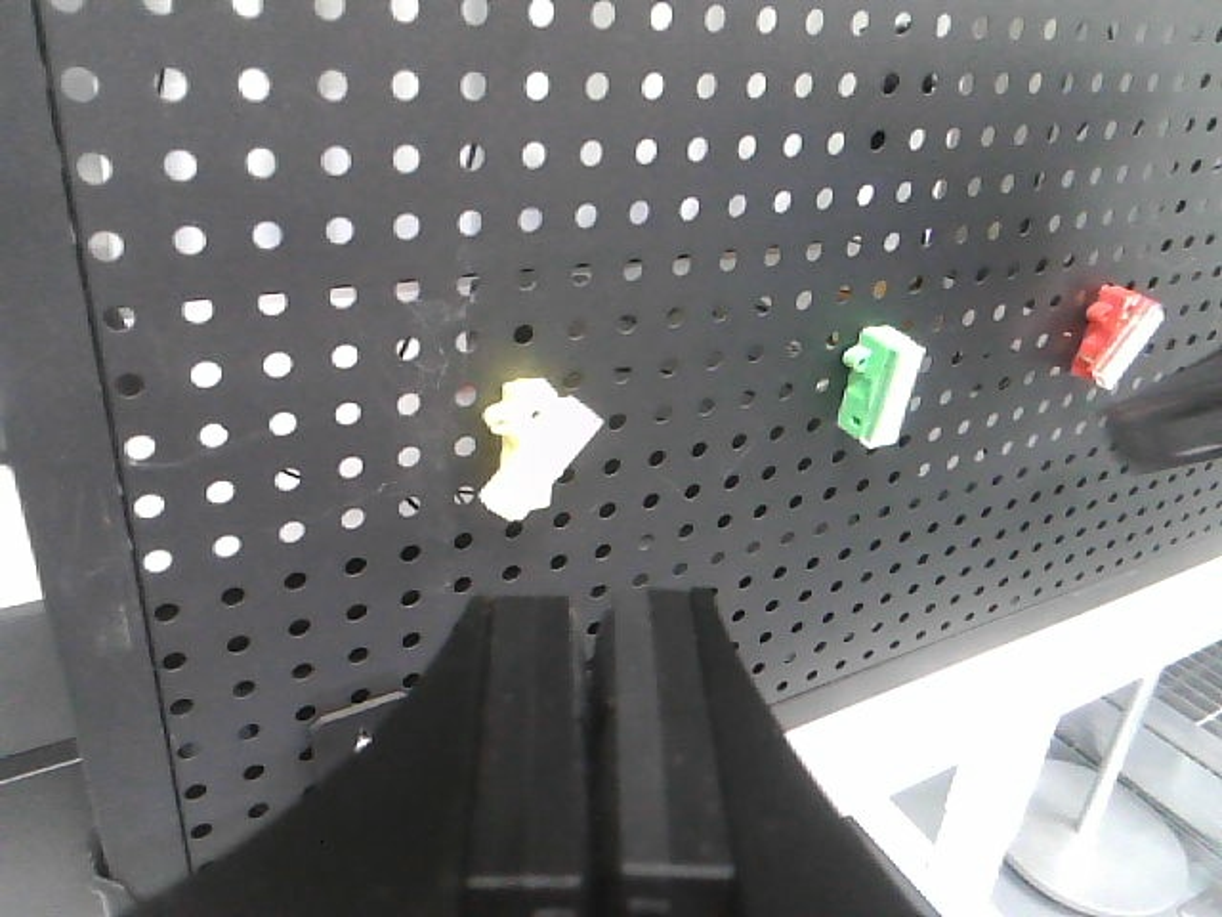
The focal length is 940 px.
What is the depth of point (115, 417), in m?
0.22
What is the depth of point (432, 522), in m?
0.27
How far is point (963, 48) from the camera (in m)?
0.29
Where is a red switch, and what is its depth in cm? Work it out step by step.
Position in the image: (1121, 316)
Endpoints: (1086, 376), (1138, 294)
Size in pixels = √((1138 − 1086)² + (376 − 294)²) = 97 px
Physical size ≈ 3.6 cm
Distance from the camera = focal length × physical size ÷ size in pixels = 940 × 3.6 ÷ 97 = 34.9 cm
